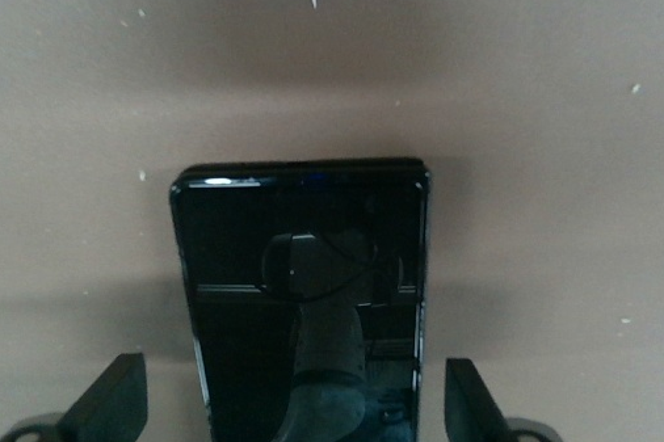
<question>Is the gap between the fingertips and the phone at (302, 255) smaller than 30 mm?</question>
<answer>No.</answer>
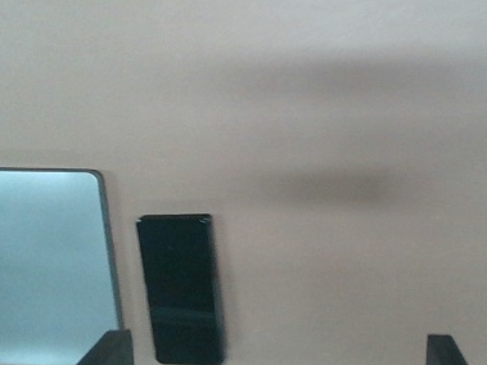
<question>Is the gap between the fingertips and the slim black glossy-faced phone smaller than 200 mm?</question>
<answer>No.</answer>
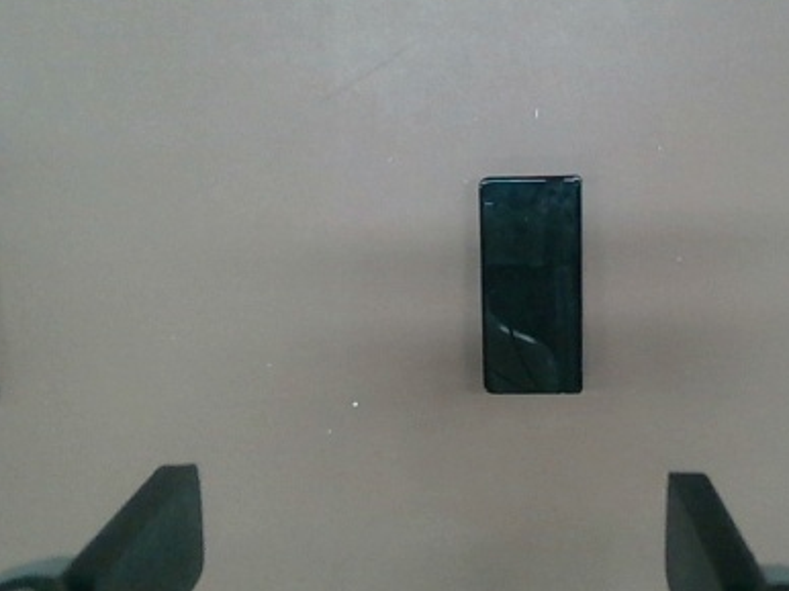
<question>Is the gap between the fingertips and the slim black glossy-faced phone at (532, 291) smaller than 200 mm?</question>
<answer>No.</answer>
